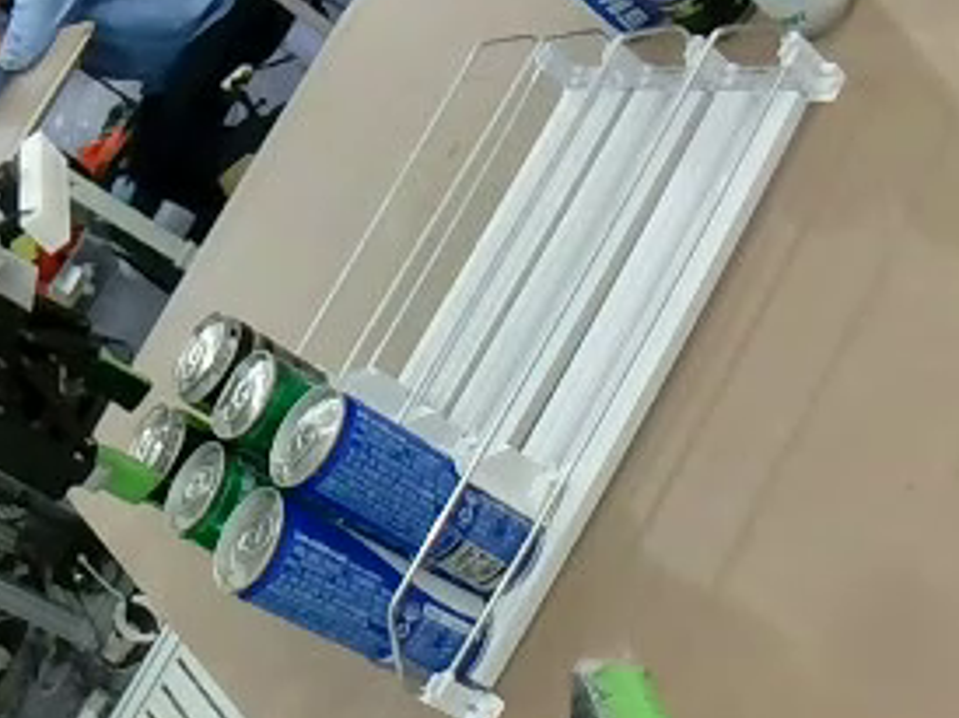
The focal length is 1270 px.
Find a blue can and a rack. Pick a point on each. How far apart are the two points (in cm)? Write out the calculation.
Blue can: pixel (390, 481), depth ≈ 57.2 cm
Rack: pixel (537, 313), depth ≈ 72.1 cm
Gap in the image plane ≈ 12.6 cm
Depth gap = 72.1 - 57.2 = 14.9 cm
Straight-line distance = √(gap in the image plane² + depth gap²) = √(12.6² + 14.9²) = 19.5 cm
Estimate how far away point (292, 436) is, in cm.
58.9
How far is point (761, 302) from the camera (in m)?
0.583
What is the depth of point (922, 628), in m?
0.431
